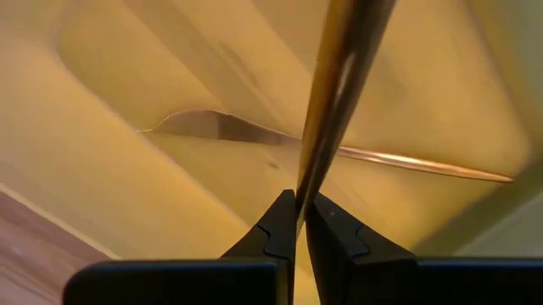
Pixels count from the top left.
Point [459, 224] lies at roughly 17.8 cm from the camera.
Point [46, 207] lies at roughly 14.8 cm from the camera.
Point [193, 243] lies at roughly 16.9 cm from the camera.
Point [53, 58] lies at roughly 12.2 cm from the camera.
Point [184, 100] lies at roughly 13.7 cm from the camera.
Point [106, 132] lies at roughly 13.8 cm from the camera.
